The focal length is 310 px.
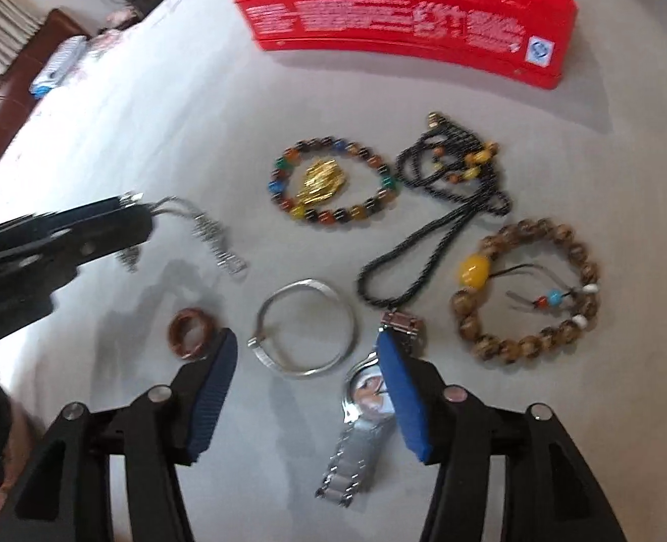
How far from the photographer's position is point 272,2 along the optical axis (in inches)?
6.25

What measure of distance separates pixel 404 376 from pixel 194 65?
1.043 ft

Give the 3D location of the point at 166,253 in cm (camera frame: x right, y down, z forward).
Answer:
(-10.5, -1.0, 17.5)

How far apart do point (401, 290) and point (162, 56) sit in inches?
14.76

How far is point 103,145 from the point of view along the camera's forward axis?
23.6 cm

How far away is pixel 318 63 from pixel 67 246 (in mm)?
204

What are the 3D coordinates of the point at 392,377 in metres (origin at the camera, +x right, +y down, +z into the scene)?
(0.020, 0.036, 0.098)

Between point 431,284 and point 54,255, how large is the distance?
15.8 centimetres

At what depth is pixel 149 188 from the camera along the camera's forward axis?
0.20 metres

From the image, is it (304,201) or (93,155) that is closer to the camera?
(304,201)

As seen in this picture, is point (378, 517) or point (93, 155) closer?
point (378, 517)

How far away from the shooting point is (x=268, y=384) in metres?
0.14

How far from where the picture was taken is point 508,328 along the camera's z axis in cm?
12.4

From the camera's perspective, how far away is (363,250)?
0.490ft

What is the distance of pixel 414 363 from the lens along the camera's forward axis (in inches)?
3.70

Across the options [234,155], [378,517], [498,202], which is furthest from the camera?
[234,155]

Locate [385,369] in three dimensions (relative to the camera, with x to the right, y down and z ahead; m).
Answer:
(0.019, 0.035, 0.106)

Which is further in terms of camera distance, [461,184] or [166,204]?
[166,204]

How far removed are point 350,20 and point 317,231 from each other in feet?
0.50

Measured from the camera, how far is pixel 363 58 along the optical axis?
18.6cm

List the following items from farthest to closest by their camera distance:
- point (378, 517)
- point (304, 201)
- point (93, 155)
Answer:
point (93, 155) > point (304, 201) > point (378, 517)

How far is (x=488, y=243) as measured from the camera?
0.418ft

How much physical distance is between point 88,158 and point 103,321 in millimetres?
198
